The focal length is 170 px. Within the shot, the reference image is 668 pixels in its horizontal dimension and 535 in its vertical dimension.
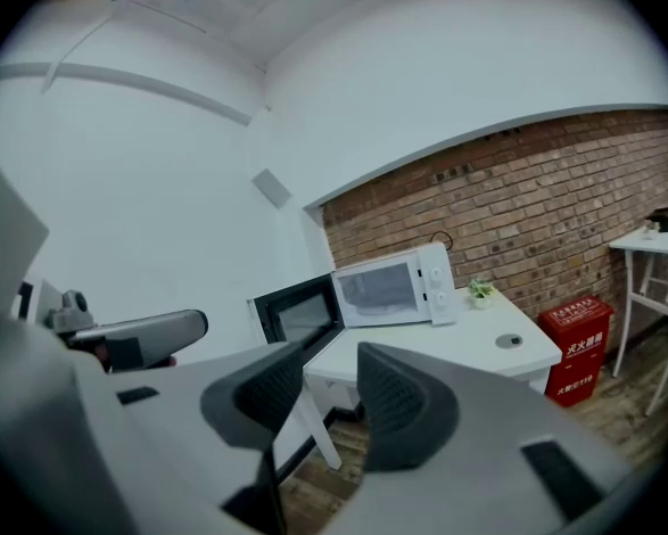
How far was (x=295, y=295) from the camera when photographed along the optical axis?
1.666 ft

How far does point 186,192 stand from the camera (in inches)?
22.21

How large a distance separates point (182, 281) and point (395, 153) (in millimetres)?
1030

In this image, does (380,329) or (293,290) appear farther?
(380,329)

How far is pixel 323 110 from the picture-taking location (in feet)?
2.51

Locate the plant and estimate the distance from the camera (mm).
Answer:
(479,291), 484 mm

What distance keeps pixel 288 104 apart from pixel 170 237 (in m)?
1.12

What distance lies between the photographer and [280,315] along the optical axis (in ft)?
1.47

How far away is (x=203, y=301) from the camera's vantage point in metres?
0.56

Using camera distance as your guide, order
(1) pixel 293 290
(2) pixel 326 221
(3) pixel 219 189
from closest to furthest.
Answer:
1. (1) pixel 293 290
2. (3) pixel 219 189
3. (2) pixel 326 221

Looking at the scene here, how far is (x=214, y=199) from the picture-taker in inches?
26.54

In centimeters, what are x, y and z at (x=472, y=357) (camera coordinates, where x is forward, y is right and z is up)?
(29.9, 30.6, -20.2)

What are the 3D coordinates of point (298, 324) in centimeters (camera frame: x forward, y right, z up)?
(50.5, -10.6, -17.6)

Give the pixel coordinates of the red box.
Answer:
(574,334)

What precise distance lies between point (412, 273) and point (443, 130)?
0.63 m

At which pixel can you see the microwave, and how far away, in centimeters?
[397,287], 82.9 centimeters

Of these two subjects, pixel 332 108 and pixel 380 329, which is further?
pixel 332 108

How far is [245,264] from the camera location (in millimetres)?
749

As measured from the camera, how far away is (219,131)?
72.5 cm

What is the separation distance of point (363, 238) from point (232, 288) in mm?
724
